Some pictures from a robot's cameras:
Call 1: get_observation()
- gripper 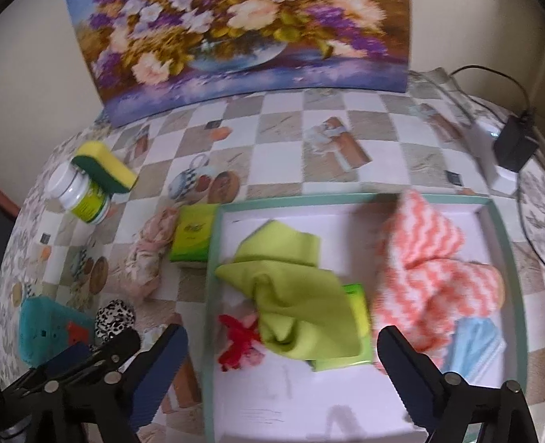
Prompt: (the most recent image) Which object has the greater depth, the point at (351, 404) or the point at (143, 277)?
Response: the point at (143, 277)

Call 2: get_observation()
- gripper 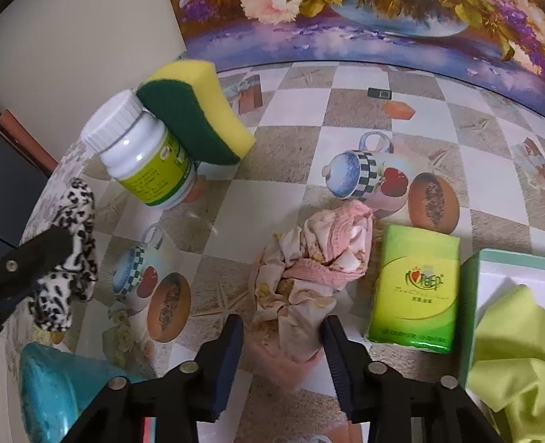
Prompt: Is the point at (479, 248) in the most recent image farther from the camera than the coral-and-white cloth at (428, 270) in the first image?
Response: no

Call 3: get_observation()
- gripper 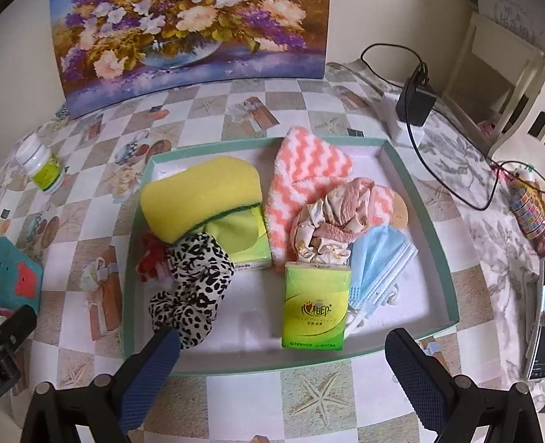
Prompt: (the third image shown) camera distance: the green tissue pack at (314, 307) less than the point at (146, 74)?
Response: yes

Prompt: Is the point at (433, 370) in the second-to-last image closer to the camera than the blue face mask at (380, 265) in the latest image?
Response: yes

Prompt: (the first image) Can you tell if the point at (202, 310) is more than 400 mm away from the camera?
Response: no

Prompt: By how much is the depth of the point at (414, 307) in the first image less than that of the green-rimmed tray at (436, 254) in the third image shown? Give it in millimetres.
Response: 54 mm

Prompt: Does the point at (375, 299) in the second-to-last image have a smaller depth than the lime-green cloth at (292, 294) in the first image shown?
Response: yes

